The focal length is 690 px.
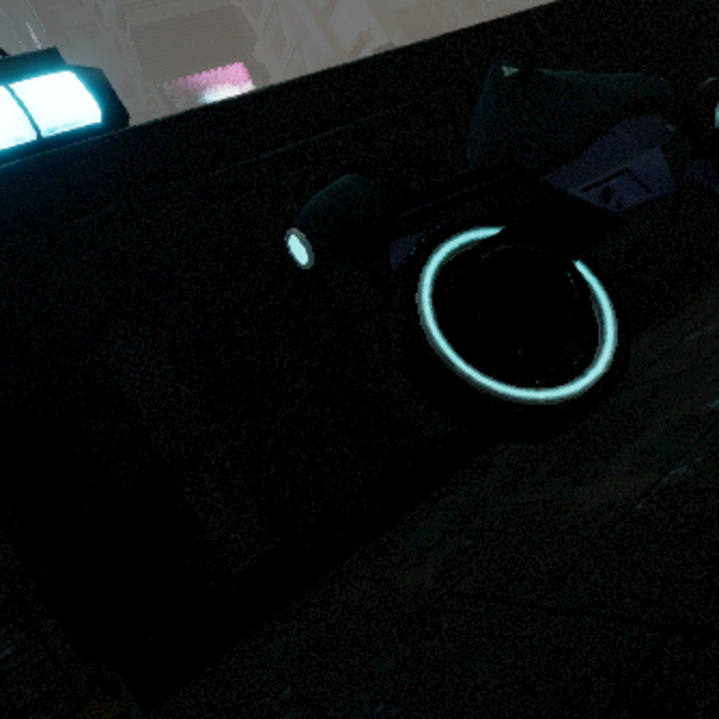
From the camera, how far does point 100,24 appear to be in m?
61.9

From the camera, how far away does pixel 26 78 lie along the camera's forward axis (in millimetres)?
2947

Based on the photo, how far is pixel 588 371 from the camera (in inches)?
95.0

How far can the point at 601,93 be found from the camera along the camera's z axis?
119 inches

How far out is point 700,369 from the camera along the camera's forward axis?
2322 millimetres

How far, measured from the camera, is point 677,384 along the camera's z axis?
7.64ft

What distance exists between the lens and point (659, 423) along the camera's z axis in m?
2.06

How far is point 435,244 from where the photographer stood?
2620 millimetres

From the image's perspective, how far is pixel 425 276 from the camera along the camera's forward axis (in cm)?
251
